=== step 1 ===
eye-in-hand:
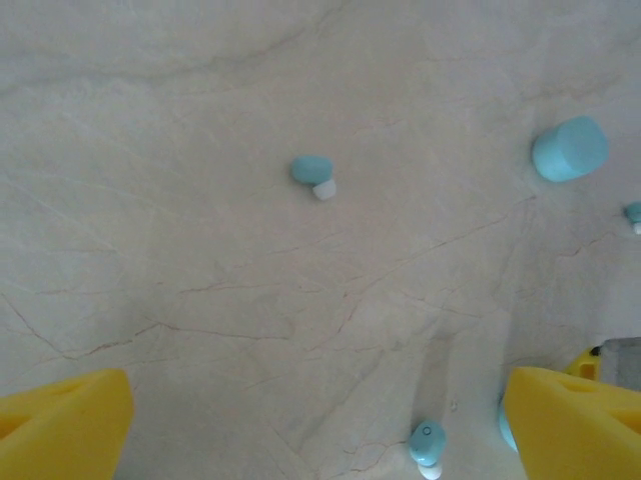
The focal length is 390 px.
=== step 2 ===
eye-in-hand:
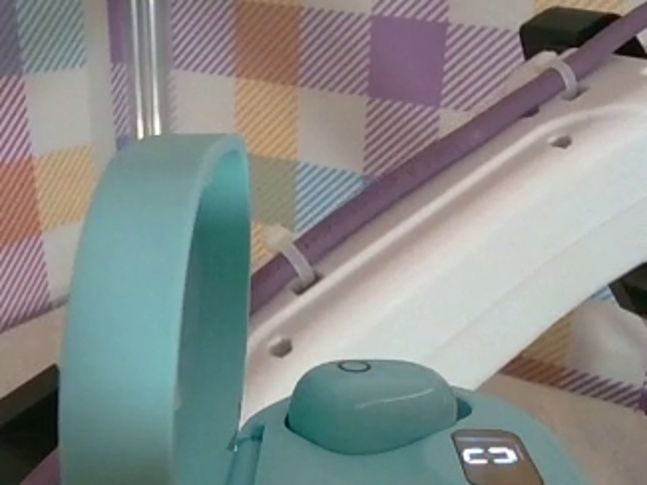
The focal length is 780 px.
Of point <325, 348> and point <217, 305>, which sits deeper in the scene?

point <325, 348>

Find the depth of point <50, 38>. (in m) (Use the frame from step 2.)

0.891

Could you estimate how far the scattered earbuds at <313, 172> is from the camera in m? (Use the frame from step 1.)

0.201

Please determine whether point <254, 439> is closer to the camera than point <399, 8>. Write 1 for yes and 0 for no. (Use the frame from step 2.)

1

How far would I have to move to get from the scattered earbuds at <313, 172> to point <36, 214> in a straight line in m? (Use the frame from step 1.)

0.123

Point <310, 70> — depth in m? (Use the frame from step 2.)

0.911

